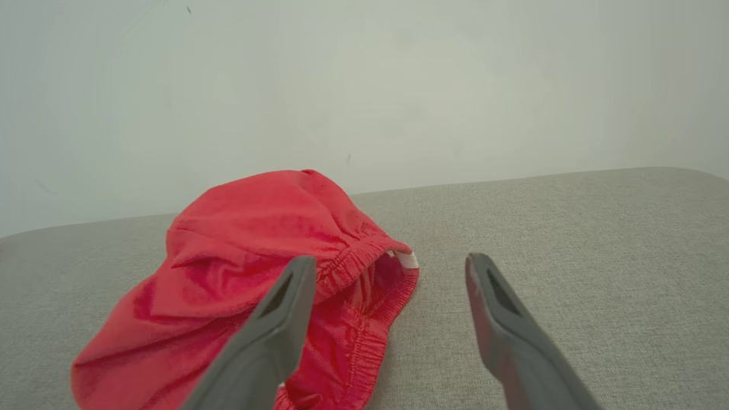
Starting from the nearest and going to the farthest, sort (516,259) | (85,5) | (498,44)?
(516,259) → (498,44) → (85,5)

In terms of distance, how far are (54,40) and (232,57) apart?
28.7cm

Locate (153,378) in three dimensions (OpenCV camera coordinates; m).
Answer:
(-0.108, 0.088, 0.191)

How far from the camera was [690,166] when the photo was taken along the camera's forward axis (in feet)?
1.85

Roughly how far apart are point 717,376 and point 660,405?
41 millimetres

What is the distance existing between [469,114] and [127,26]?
0.53m

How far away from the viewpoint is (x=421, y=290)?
278mm

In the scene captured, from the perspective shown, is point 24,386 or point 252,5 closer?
point 24,386

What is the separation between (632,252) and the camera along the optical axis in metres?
0.28

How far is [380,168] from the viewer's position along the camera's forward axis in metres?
0.65

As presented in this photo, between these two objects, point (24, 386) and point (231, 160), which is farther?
point (231, 160)

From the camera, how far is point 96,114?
2.262 feet

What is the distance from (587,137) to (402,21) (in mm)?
331

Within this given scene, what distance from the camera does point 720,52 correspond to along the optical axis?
0.50 meters

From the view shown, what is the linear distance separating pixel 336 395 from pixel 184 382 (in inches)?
3.06

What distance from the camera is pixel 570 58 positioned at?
0.54 m

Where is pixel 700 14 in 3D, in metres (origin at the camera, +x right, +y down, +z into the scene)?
(0.462, -0.266, 0.493)

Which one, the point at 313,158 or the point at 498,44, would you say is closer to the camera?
the point at 498,44

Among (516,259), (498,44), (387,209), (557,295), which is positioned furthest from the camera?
(498,44)

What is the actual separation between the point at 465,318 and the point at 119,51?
2.201ft

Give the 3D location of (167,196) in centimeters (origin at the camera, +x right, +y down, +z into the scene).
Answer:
(-35.7, -1.4, 73.2)

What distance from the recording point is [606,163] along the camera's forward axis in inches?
23.08

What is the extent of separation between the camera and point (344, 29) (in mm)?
580
